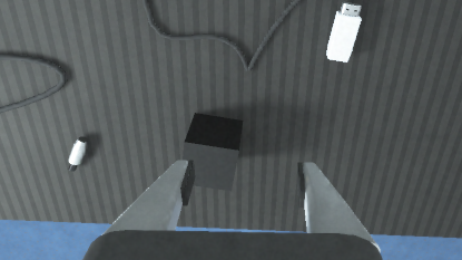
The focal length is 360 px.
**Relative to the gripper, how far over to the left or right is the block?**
1.1 inches to the left

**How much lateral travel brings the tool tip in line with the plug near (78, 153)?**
5.4 inches to the left

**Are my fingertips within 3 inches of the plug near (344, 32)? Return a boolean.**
false

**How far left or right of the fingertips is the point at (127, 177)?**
4.3 inches to the left

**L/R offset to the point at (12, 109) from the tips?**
7.3 inches to the left

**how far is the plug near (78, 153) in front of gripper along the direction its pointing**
3.6 inches

